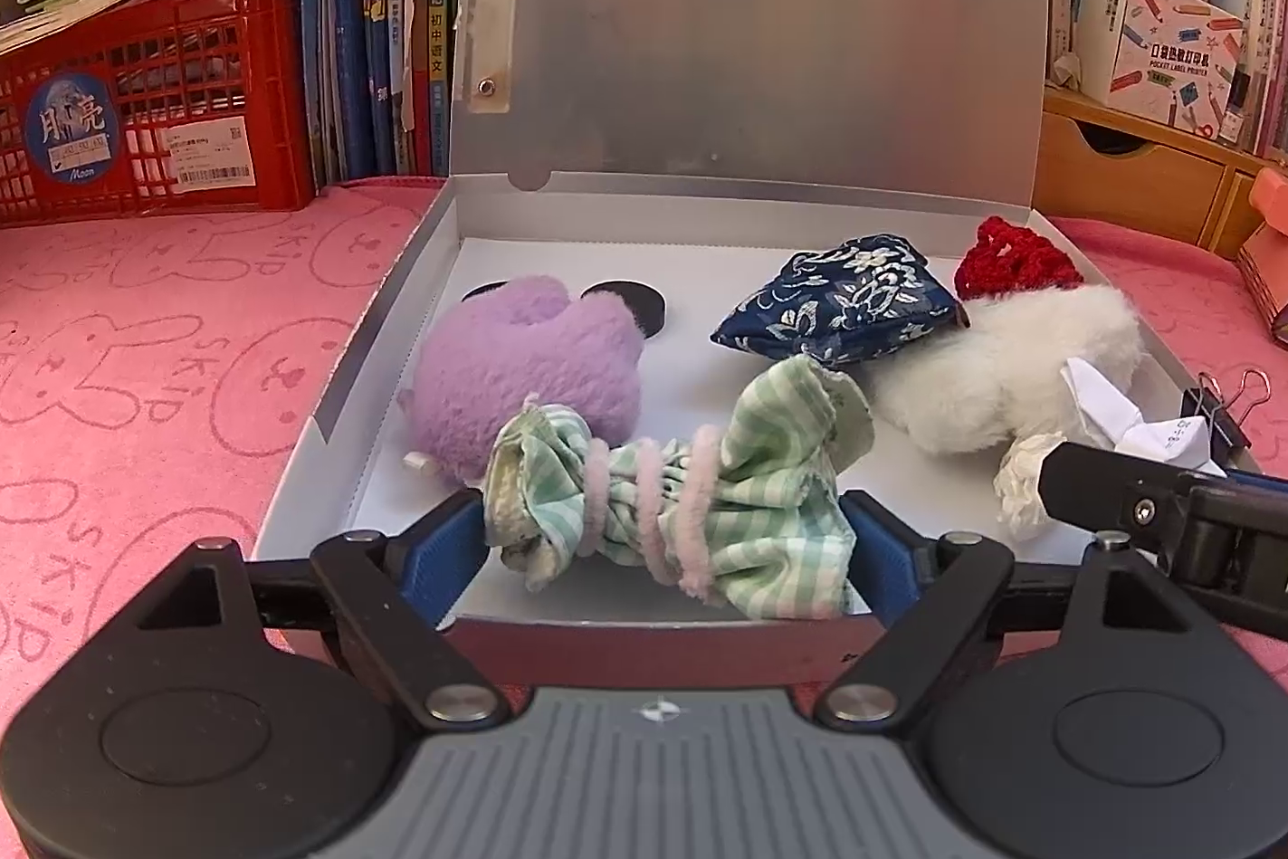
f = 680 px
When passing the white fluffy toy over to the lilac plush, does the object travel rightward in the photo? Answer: No
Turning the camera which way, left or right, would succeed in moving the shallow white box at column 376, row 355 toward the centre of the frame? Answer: Left
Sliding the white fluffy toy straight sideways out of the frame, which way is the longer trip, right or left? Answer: Left
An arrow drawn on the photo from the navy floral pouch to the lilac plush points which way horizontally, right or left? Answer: Left
